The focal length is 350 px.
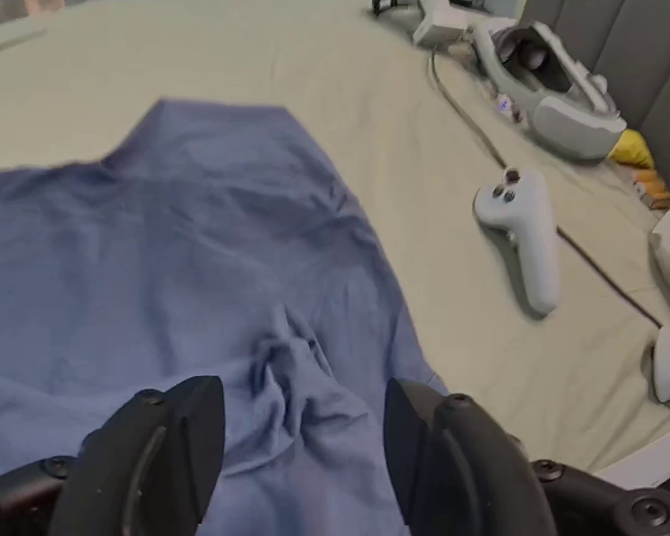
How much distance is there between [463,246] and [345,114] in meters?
0.180

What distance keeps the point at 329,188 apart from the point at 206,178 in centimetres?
8.9

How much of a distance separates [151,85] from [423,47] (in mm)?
415

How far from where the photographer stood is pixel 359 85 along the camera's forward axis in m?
0.376

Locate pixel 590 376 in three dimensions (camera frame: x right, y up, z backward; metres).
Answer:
(0.196, -0.088, -0.220)

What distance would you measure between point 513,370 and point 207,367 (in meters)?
0.195

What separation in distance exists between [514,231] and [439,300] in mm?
90

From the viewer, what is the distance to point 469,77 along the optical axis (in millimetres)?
440

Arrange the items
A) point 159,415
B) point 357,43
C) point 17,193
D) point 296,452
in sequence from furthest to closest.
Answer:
point 357,43, point 17,193, point 296,452, point 159,415

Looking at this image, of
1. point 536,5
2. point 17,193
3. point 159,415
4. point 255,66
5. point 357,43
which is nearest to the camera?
point 159,415

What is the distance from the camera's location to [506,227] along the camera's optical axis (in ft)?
0.880

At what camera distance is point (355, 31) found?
18.87 inches

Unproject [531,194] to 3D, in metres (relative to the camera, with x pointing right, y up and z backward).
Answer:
(0.159, 0.055, -0.253)

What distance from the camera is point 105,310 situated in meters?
0.193

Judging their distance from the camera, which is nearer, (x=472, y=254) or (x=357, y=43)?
(x=472, y=254)

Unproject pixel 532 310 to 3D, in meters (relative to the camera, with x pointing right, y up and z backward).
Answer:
(0.151, -0.036, -0.245)

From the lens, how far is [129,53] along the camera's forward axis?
36.8 cm

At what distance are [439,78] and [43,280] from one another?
49.7cm

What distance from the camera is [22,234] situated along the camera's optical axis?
0.206m

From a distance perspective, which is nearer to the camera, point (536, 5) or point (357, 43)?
point (357, 43)

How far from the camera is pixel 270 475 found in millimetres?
165

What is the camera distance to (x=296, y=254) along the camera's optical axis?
23.0cm

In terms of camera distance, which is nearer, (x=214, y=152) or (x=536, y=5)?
(x=214, y=152)
